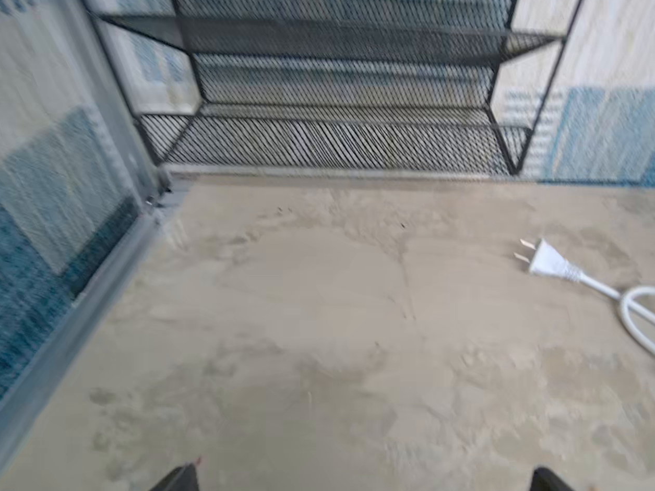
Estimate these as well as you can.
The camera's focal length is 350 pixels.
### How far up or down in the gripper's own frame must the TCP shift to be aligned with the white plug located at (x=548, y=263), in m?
down by 0.063

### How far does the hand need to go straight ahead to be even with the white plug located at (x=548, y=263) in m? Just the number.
0.196

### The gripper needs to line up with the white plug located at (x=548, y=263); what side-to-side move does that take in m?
right by 0.156

